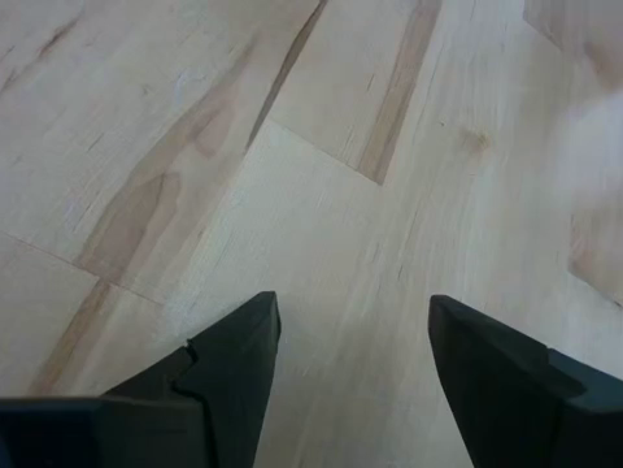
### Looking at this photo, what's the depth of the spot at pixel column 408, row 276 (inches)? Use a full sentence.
The spot at pixel column 408, row 276 is at a depth of 5.3 inches.

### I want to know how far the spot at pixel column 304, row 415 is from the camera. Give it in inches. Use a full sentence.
The photo places the spot at pixel column 304, row 415 at a depth of 4.3 inches.

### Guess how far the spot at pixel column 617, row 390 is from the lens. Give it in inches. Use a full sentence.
The camera sees the spot at pixel column 617, row 390 at a depth of 2.3 inches.

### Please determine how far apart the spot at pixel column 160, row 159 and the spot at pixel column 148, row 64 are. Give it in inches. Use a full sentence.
A straight line from the spot at pixel column 160, row 159 to the spot at pixel column 148, row 64 would be 1.1 inches long.

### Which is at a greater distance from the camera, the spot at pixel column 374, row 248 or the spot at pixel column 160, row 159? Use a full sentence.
In this photo, of the spot at pixel column 374, row 248 and the spot at pixel column 160, row 159, the more distant one is the spot at pixel column 374, row 248.

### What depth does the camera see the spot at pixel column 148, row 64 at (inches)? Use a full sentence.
The photo places the spot at pixel column 148, row 64 at a depth of 4.7 inches.

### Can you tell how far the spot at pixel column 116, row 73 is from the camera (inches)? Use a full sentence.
The camera sees the spot at pixel column 116, row 73 at a depth of 4.5 inches.

